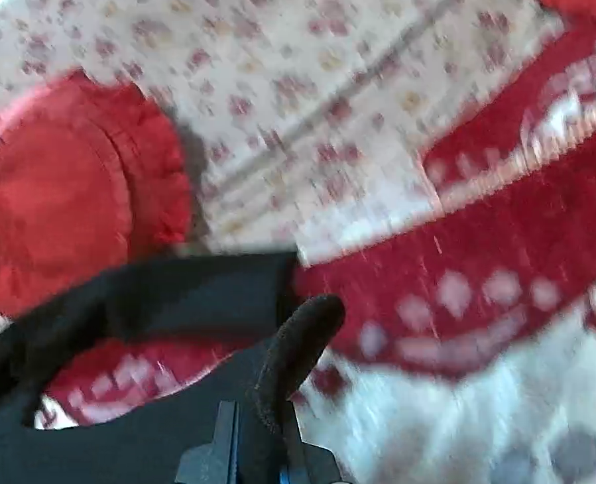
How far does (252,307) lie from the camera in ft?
0.893

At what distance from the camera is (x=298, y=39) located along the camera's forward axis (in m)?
0.464

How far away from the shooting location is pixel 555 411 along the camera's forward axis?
0.151 m

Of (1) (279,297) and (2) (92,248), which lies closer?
(1) (279,297)

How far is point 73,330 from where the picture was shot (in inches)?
12.75

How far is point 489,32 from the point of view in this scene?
16.00 inches

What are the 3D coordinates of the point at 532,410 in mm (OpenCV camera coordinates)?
(114, 73, 158)

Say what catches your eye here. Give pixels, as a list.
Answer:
- pants (85, 423)

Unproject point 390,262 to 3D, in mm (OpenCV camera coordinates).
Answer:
(65, 13, 282)

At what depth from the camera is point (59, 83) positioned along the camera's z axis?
1.294ft

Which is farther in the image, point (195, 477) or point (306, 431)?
point (306, 431)

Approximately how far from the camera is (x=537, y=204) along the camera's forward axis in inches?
9.59

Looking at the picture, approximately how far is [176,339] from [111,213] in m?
0.206

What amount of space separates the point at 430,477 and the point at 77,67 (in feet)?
2.048

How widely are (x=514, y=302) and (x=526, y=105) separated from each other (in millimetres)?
238

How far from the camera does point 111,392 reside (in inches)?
11.50

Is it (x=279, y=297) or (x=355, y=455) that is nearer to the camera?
(x=355, y=455)

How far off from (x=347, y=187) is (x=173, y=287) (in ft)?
0.797
